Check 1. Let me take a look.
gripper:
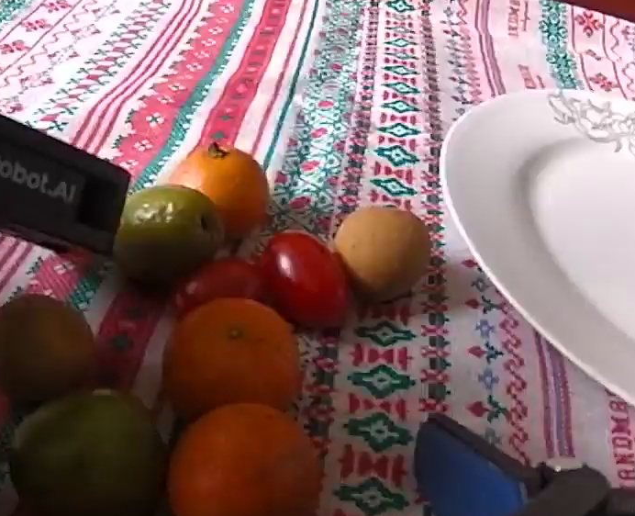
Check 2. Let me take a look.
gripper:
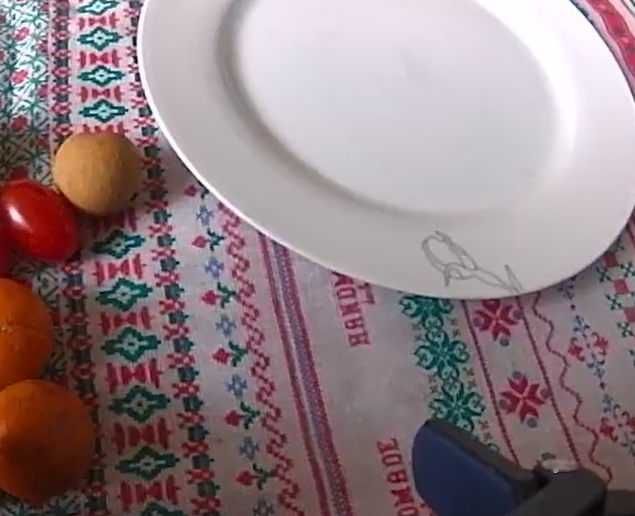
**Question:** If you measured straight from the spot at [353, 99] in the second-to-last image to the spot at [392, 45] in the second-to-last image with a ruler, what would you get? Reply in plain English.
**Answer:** Roughly 6.9 centimeters in a straight line.

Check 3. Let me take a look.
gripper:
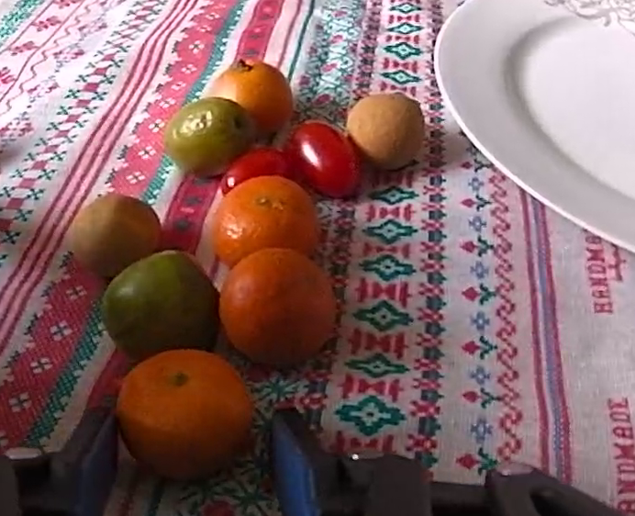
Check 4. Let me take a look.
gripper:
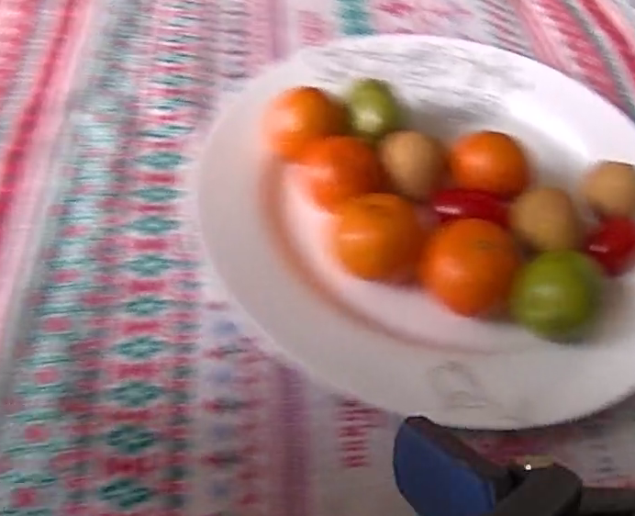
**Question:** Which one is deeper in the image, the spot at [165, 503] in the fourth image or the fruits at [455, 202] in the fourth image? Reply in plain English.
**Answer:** The fruits at [455, 202] in the fourth image is the farther one.

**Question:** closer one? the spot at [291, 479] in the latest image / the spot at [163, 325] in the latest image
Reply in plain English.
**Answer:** The spot at [291, 479] in the latest image is closer.

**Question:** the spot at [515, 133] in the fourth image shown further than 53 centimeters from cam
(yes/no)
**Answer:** No

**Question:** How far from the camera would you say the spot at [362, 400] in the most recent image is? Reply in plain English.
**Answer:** Maybe 20.4 centimeters.

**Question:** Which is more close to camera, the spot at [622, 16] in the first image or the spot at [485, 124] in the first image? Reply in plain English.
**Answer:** The spot at [485, 124] in the first image sits closer.

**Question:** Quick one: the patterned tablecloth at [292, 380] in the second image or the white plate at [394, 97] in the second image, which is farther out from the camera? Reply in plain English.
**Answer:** That's the white plate.

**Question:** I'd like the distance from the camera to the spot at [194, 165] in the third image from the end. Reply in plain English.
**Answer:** Roughly 21.8 centimeters.

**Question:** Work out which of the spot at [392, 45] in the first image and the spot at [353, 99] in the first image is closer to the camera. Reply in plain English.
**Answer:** The spot at [353, 99] in the first image is nearer the lens.

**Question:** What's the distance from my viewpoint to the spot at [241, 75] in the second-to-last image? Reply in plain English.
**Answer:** 25.7 centimeters from the camera.

